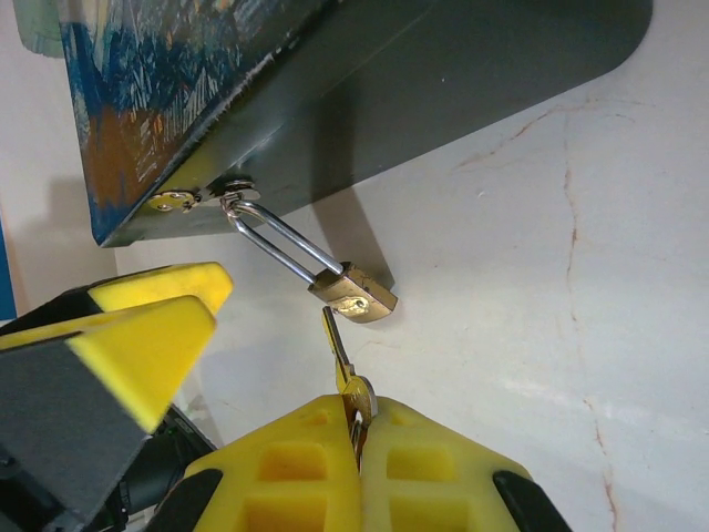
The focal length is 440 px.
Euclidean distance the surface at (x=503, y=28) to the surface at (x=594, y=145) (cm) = 5.3
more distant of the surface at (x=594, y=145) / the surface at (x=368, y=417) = surface at (x=594, y=145)
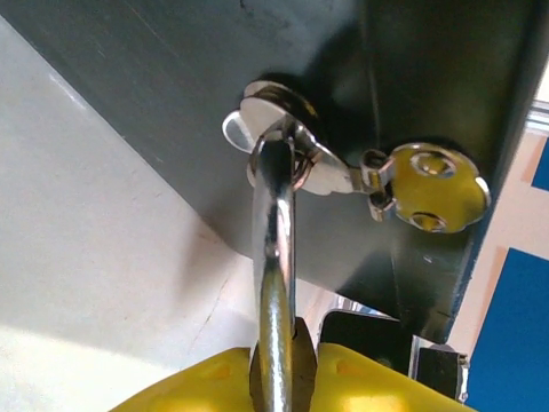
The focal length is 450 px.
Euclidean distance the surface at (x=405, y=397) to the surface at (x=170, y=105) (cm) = 6.4
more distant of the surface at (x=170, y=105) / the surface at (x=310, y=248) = surface at (x=310, y=248)
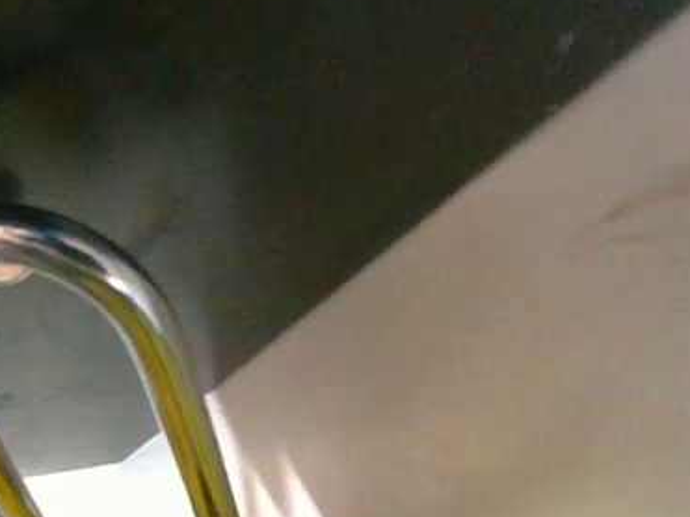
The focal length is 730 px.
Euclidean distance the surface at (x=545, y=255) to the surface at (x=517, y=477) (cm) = 2.3
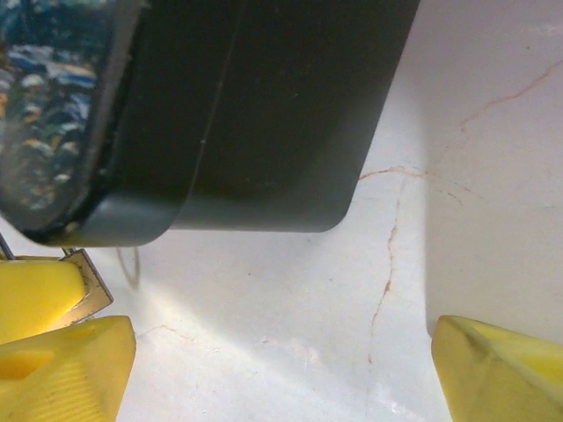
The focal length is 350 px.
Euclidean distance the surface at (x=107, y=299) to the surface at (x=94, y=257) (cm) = 5.9
